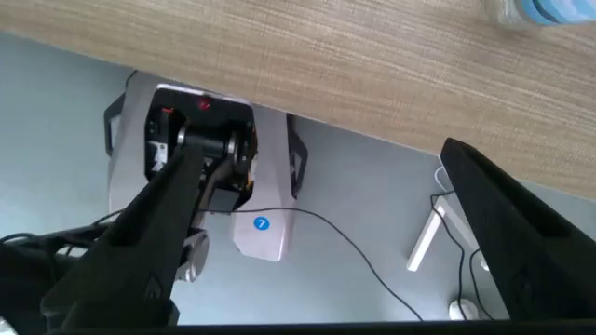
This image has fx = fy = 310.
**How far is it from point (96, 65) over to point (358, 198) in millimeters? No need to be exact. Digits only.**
1033

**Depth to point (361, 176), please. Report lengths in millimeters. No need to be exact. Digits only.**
1115

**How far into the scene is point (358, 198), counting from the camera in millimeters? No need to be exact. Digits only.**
1146

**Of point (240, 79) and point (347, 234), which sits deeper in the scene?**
point (347, 234)

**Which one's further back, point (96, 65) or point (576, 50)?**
point (96, 65)

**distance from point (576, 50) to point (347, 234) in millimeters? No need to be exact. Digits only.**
1020

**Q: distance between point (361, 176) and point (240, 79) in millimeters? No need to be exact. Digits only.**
888

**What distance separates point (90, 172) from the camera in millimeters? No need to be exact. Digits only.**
1172

